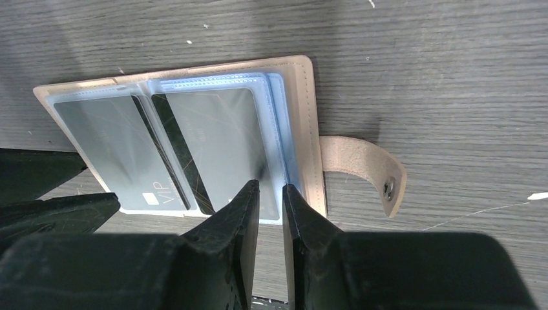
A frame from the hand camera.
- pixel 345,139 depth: 0.137m.
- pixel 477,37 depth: 0.101m.
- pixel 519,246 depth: 0.154m.
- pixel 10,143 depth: 0.205m.
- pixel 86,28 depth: 0.135m.
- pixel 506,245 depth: 0.155m.
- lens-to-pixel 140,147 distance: 0.164m.
